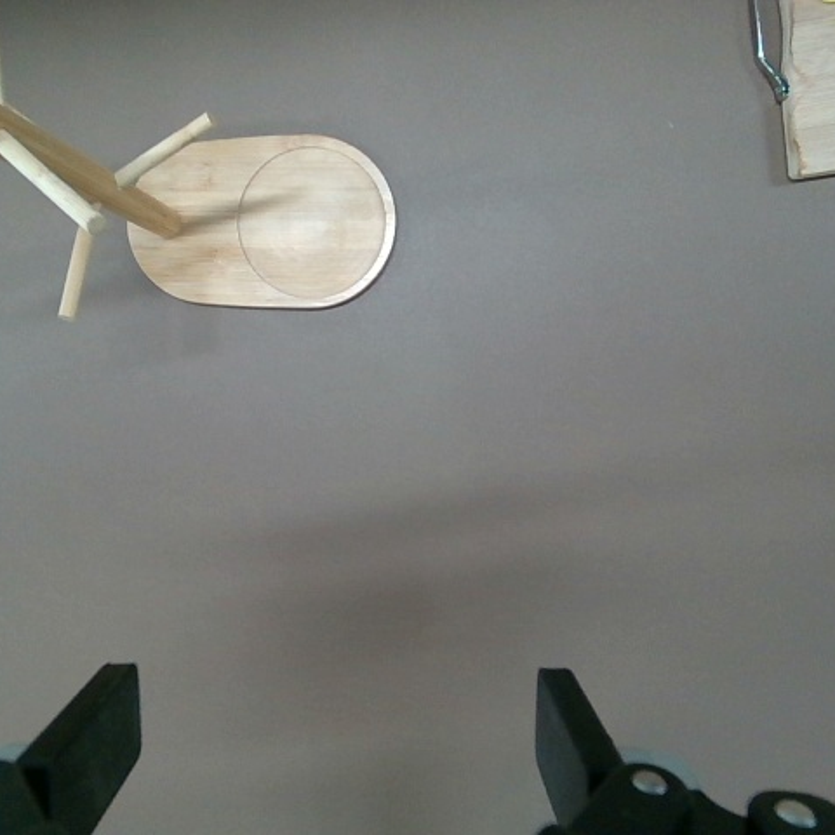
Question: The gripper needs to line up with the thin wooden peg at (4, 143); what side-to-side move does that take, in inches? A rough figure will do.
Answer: left by 6

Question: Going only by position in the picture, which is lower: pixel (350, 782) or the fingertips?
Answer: pixel (350, 782)

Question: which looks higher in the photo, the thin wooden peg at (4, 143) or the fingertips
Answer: the thin wooden peg at (4, 143)

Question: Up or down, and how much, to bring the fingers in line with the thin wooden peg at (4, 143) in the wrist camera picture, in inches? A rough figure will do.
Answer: up by 7

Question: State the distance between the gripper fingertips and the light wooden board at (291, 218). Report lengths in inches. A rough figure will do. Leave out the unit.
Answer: 17

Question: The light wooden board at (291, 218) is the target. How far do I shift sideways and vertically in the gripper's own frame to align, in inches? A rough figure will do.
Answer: left by 3, up by 8

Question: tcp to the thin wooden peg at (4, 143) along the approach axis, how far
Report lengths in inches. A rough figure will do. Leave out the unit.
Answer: 6

